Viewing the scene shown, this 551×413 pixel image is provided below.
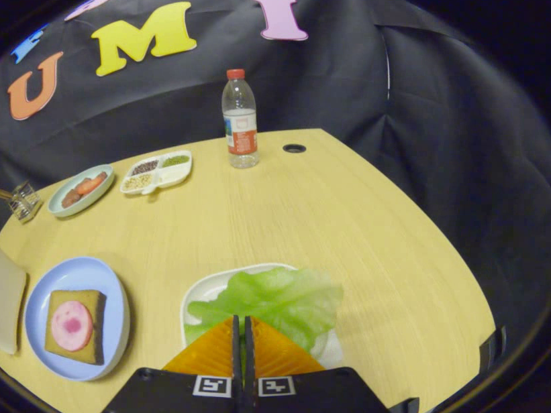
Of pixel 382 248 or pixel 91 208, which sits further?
pixel 91 208

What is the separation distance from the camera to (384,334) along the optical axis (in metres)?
0.166

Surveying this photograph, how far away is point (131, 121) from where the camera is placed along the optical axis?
22.01 inches

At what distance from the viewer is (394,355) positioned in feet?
0.468

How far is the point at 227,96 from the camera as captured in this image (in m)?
0.340

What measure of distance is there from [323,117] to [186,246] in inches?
29.90

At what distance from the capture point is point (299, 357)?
3.26 inches

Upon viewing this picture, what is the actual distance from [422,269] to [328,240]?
14.8 cm

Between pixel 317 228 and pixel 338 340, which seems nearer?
pixel 338 340

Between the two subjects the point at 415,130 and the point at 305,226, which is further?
the point at 415,130

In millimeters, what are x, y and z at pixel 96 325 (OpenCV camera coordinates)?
(-194, 146, 137)

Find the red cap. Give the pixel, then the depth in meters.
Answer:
(236,74), 0.311 meters

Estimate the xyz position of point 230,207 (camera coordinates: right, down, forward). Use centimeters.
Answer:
(-7.1, 0.1, 34.1)

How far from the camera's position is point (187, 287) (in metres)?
0.218

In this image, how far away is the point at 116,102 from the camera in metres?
0.489

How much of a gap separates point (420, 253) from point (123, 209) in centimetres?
51.3

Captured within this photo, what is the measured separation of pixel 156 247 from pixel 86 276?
123 mm

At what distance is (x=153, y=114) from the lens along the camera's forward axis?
0.579 m
